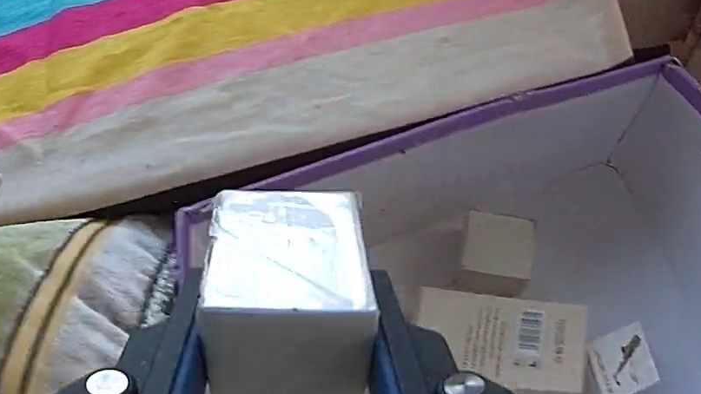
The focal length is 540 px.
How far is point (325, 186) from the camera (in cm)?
25.9
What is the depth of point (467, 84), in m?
0.273
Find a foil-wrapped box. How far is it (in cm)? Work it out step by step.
Location: (286, 299)
Edge pixels: (196, 312), (378, 314)
Size in pixels = √((378 - 196)² + (314 - 312)²) = 182 px
Physical size ≈ 3.3 cm
Distance = focal length · physical size / size in pixels = 540 · 3.3 / 182 = 9.8 cm
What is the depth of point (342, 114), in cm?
27.0
